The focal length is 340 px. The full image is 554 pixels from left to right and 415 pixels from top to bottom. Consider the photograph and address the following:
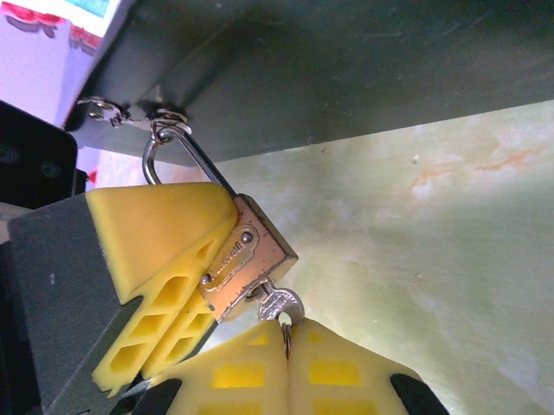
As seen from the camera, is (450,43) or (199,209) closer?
(450,43)

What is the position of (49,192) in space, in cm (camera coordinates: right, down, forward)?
(-9.9, -0.7, 14.4)

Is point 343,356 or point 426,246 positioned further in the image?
point 426,246

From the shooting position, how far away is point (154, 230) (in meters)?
0.09

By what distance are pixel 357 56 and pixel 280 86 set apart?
0.085ft

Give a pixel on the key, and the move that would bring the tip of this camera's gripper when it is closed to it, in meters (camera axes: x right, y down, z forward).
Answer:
(281, 304), offset (-0.001, -0.009, 0.001)

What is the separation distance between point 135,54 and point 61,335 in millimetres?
72

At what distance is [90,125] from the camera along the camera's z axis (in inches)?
5.94

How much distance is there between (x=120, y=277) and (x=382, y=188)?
8.3cm

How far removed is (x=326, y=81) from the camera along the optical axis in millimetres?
85

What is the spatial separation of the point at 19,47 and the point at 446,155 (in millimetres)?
765

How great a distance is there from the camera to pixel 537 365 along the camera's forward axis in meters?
0.07

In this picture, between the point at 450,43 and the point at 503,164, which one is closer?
the point at 450,43

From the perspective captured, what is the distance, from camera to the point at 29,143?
13.9cm

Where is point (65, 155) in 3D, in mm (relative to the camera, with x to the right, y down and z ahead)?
(-98, -24, 153)

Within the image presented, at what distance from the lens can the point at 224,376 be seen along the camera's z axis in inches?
2.84

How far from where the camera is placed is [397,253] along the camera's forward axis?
0.346 ft

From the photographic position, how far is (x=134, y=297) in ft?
0.27
